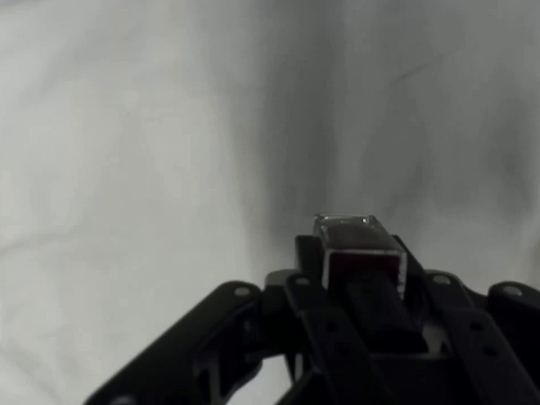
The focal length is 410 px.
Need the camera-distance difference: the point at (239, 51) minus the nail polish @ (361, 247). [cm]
5.8
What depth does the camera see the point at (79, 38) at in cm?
19.9
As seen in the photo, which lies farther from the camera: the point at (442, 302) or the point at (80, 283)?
point at (80, 283)
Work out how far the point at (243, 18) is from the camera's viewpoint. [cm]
18.8
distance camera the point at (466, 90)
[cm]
18.5
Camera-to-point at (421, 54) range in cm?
18.3
